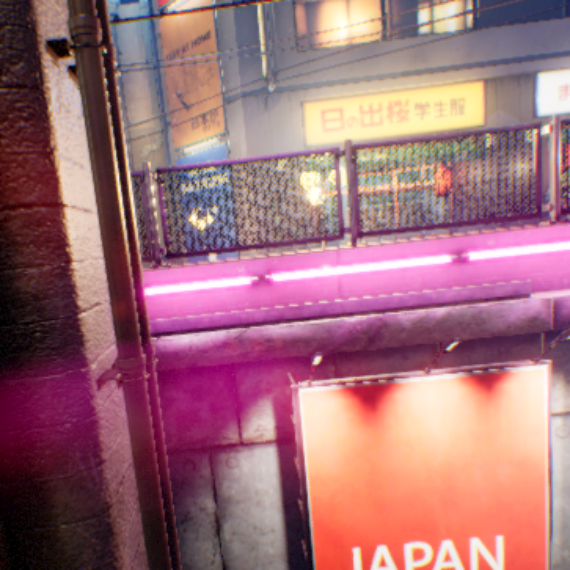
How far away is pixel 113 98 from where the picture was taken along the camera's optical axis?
4240 mm

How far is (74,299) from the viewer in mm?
3573

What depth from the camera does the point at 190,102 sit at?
1744 cm

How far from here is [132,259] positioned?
4340 millimetres

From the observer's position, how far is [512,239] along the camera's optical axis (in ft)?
21.6

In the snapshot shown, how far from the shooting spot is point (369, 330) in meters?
5.91

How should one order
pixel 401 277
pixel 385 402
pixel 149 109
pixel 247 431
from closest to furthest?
pixel 385 402 < pixel 247 431 < pixel 401 277 < pixel 149 109

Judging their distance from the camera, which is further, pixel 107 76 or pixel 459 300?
pixel 459 300

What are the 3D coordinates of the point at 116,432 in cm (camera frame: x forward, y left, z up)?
(423, 151, -133)

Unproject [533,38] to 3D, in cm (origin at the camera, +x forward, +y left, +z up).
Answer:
(1732, -731, 735)

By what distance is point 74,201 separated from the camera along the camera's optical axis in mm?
3809

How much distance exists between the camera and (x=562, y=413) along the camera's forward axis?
649 cm

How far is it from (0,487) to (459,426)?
4.56 metres

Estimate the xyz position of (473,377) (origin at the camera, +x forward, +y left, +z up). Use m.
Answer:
(5.60, -1.94, -1.01)

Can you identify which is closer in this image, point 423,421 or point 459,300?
point 423,421

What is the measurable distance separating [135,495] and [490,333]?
4.29m

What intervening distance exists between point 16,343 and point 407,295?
4204 mm

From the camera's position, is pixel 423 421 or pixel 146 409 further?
pixel 423 421

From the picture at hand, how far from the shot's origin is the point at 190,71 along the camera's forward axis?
17.2 meters

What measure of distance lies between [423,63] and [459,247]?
1237 cm

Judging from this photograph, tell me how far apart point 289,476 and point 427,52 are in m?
14.9

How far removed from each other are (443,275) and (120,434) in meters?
4.28

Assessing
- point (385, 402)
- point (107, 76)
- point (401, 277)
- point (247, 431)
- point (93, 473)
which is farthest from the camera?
point (401, 277)
